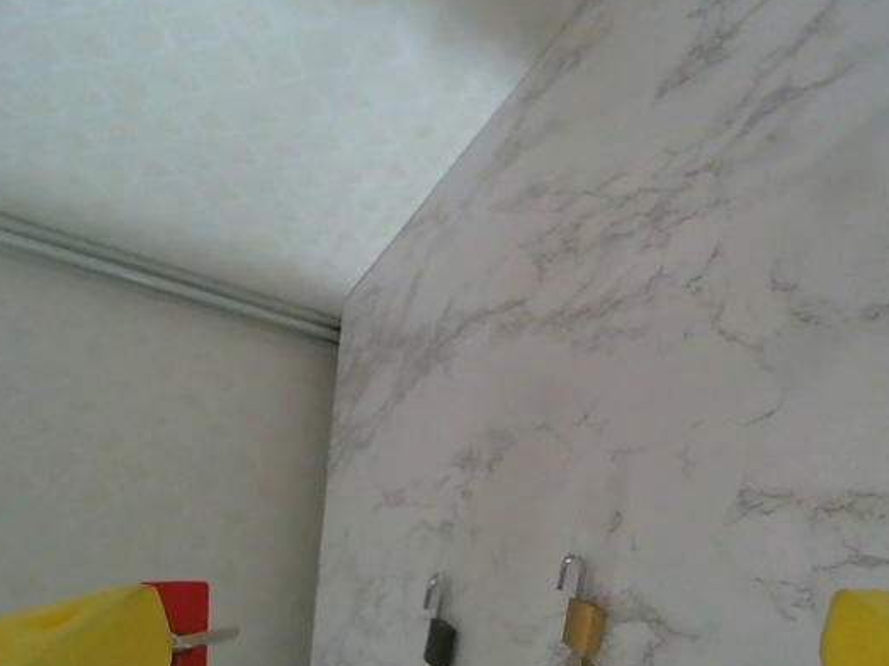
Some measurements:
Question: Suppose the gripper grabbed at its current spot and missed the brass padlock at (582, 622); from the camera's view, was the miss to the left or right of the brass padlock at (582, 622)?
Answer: left

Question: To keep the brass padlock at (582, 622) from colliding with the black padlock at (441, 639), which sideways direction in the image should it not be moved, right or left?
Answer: left

